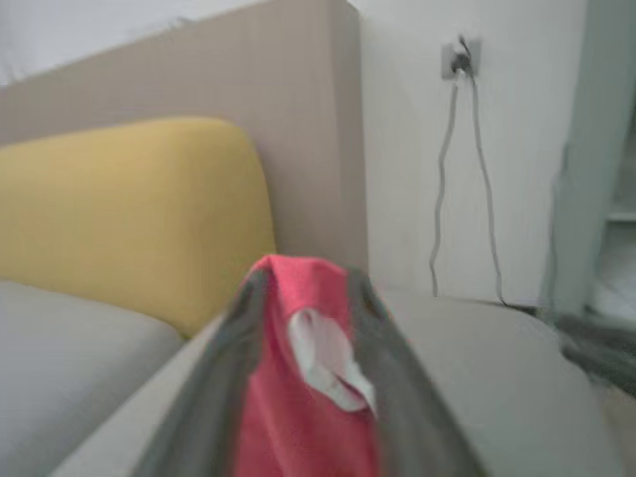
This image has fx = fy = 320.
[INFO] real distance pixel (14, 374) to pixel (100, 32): 125 cm
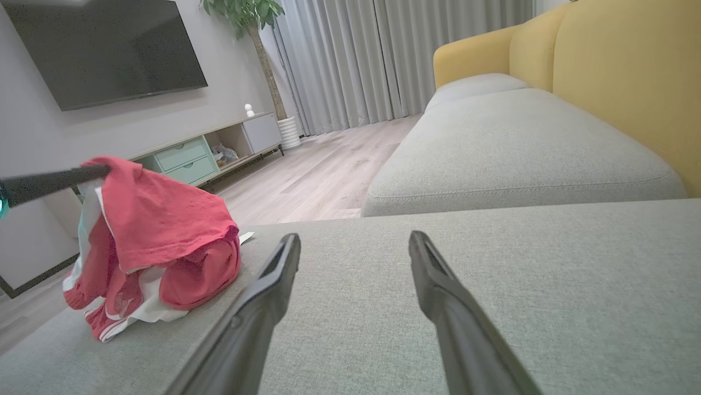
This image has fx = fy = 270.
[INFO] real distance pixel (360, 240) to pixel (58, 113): 236 cm
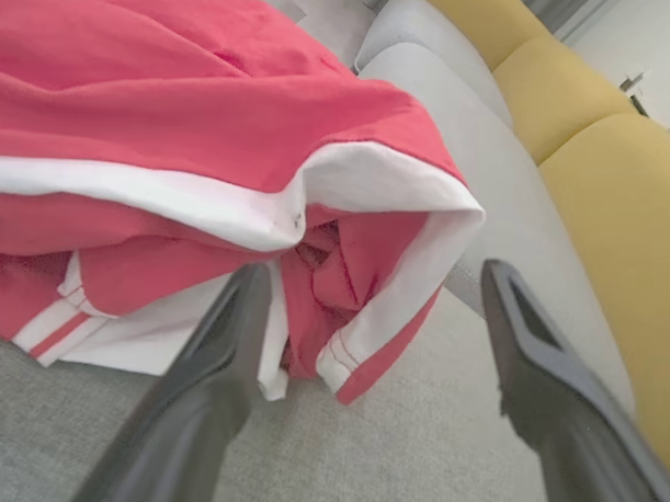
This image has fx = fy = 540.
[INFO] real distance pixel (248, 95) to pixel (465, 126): 95 cm
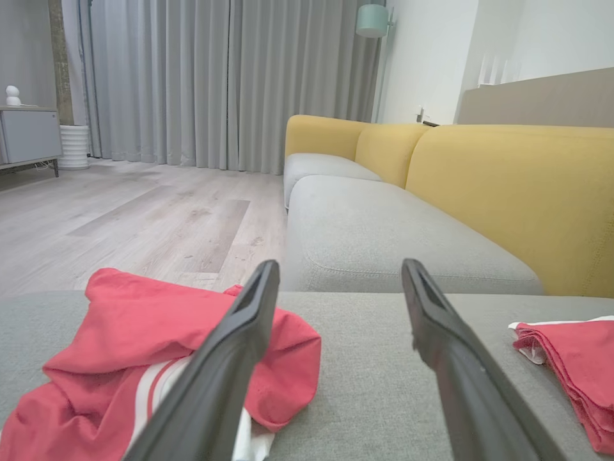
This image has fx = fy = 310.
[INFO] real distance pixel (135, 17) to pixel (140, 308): 384 cm
